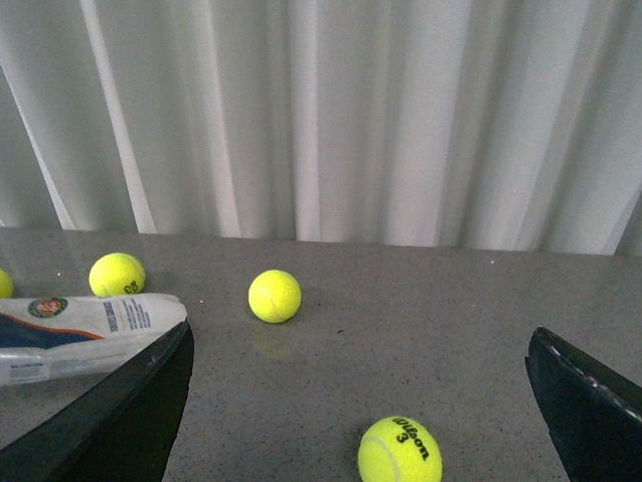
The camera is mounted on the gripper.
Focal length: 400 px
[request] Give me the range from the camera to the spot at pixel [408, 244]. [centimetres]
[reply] 72.6 cm
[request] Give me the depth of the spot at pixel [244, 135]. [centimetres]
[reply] 64.1 cm
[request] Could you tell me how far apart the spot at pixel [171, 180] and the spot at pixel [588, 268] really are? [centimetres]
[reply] 72.0 cm
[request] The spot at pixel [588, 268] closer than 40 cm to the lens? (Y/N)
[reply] N
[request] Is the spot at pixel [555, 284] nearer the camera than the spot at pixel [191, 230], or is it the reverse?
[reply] the spot at pixel [555, 284]
